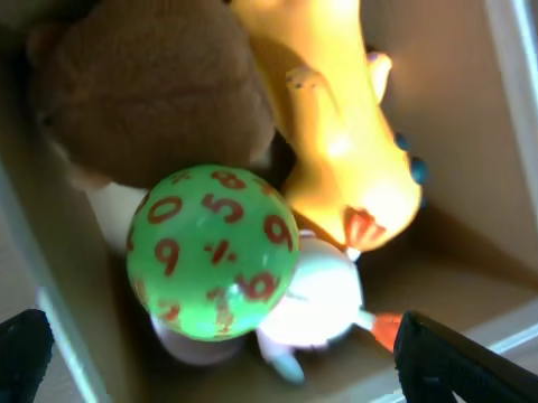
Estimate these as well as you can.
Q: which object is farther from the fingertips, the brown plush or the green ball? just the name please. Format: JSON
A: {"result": "brown plush"}
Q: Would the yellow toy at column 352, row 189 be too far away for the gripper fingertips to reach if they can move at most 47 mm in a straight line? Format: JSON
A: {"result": true}
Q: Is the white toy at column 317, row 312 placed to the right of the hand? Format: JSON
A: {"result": true}
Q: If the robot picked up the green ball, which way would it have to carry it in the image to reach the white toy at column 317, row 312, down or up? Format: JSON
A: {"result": "down"}
